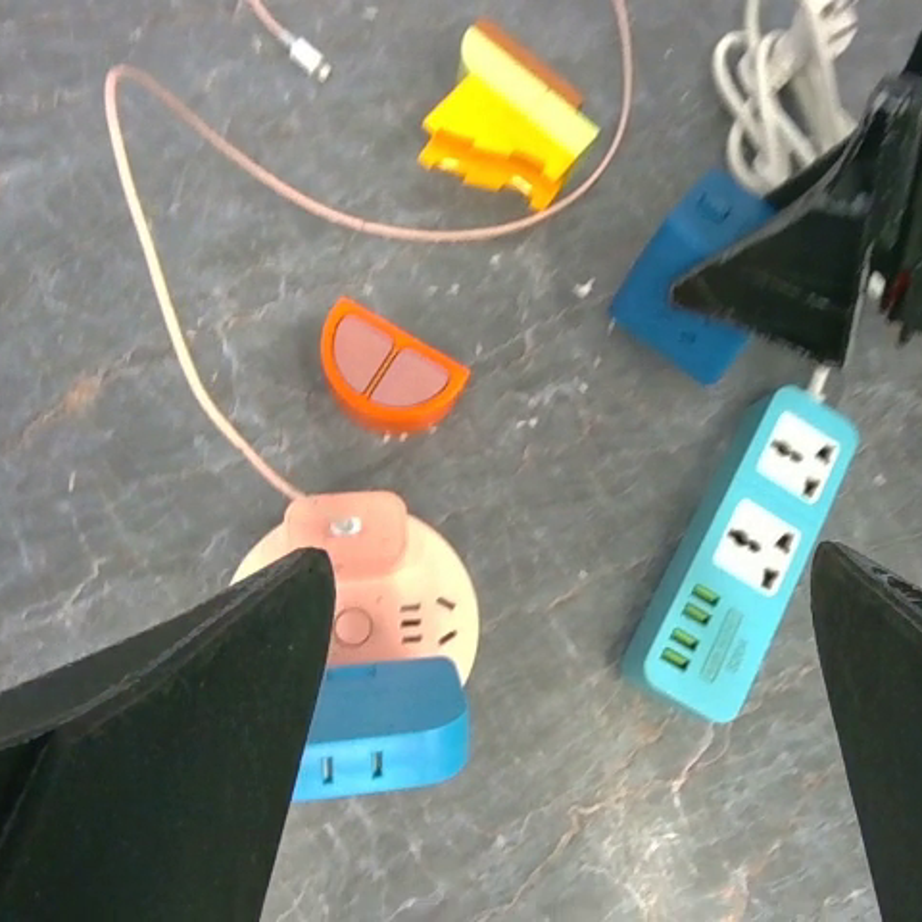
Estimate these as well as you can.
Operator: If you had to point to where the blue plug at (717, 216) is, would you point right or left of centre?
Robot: Right.
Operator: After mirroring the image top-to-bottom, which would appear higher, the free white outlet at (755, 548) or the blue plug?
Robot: The free white outlet.
